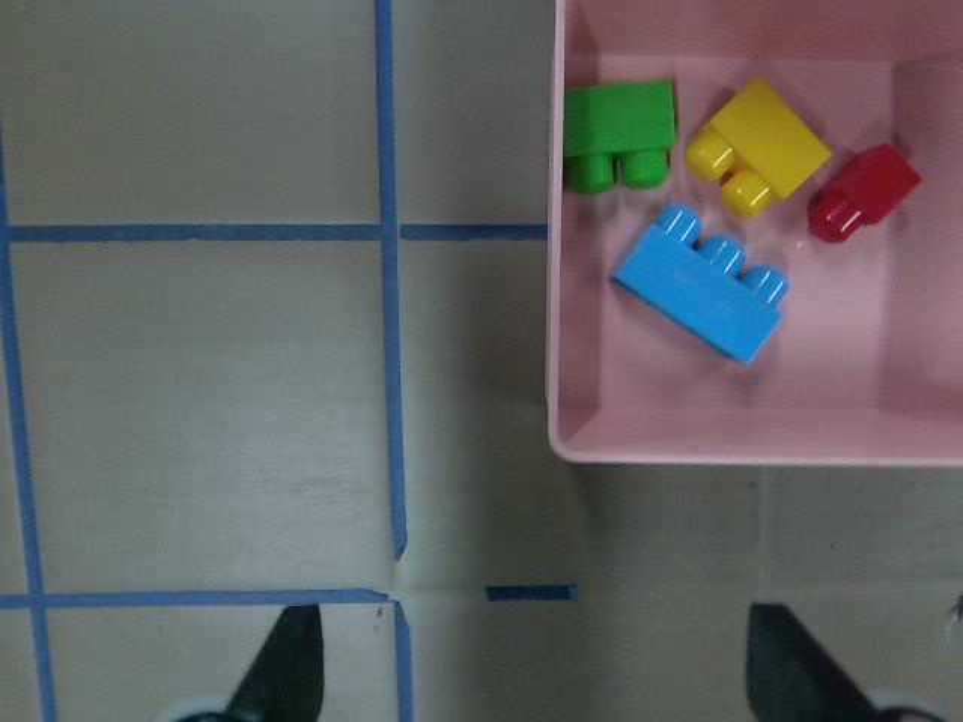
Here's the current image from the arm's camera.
**Question:** If the red block located at column 877, row 179 is handed over to where the light-blue block located at column 694, row 285 sits, which way does it travel in the image, left or right?
Options: left | right
**Answer:** left

**Question:** To tow the red block located at column 877, row 179 further from the centre of the photo, which side of it should the rope be tied to, right or left?
Options: left | right
**Answer:** right

